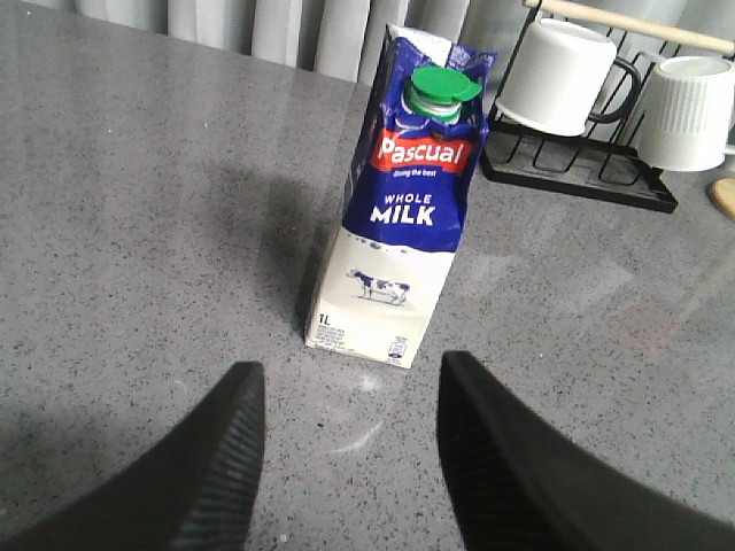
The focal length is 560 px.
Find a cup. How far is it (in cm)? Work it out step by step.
Pixel: (563, 62)
Opposite edges: (515, 59), (630, 108)
Size in the image = sqrt((630 - 515)^2 + (108 - 59)^2) = 125 px
Real size: about 12.9 cm
Depth = focal length * real size / size in the image = 560 * 12.9 / 125 = 57.8 cm
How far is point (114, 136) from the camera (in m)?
0.522
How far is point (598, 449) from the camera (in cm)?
37.4
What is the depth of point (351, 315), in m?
0.357
